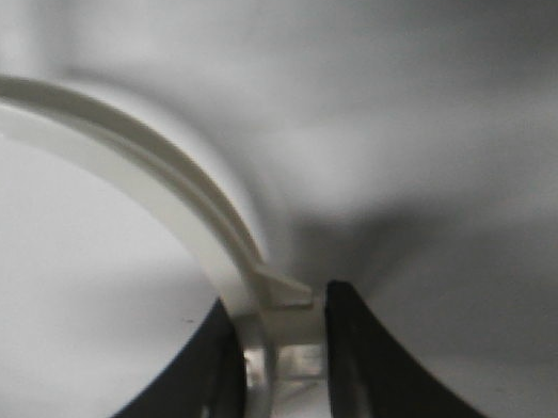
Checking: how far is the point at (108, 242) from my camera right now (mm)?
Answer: Approximately 140 mm
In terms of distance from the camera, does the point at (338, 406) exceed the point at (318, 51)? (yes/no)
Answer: No
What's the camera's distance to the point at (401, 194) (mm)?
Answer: Approximately 121 mm
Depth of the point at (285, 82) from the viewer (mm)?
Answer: Approximately 119 mm
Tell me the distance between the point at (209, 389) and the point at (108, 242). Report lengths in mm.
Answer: Approximately 74 mm
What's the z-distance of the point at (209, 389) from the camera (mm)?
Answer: Approximately 77 mm
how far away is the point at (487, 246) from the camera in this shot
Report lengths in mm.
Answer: Approximately 122 mm
